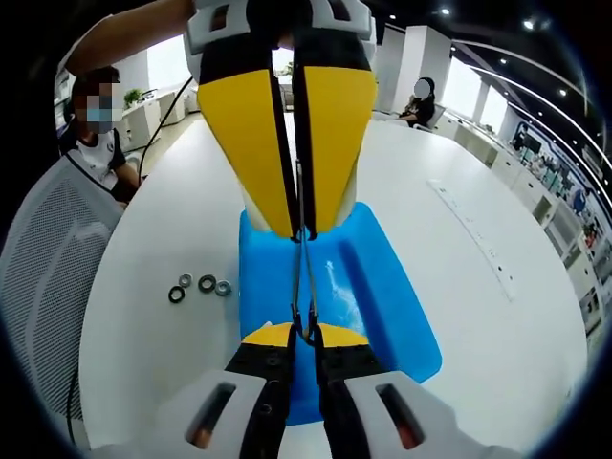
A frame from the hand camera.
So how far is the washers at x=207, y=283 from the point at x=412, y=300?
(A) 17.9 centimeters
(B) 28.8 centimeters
(A)
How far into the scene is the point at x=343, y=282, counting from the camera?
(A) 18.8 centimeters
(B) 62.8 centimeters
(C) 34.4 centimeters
(A)
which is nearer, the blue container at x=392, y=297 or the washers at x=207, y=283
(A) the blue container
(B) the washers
(A)
